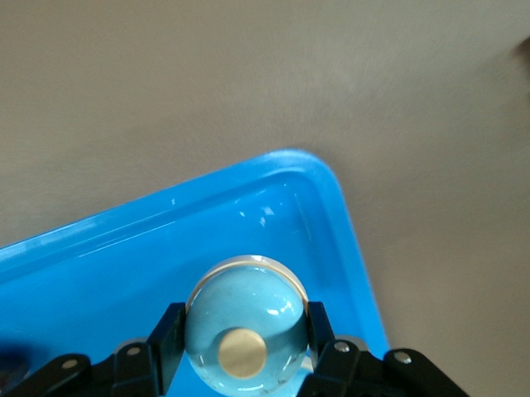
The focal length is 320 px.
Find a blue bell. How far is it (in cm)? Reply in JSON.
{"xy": [245, 333], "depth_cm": 12.8}
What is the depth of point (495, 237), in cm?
26.8
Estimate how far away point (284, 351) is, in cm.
13.2
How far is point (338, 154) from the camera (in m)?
0.241
